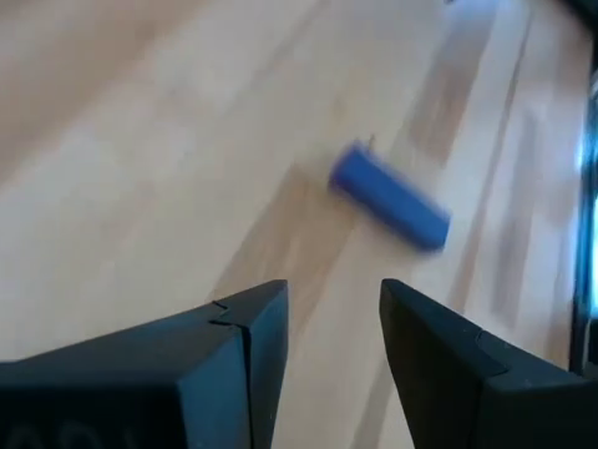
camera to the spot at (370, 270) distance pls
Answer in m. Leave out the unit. 0.216
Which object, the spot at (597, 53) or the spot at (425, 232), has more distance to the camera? spot at (597, 53)
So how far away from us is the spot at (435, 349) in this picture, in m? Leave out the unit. 0.072
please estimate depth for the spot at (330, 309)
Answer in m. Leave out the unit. 0.197
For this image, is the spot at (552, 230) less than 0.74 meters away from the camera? Yes
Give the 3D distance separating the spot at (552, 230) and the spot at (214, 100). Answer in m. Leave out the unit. 0.274
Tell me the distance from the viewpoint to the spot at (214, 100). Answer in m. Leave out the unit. 0.204
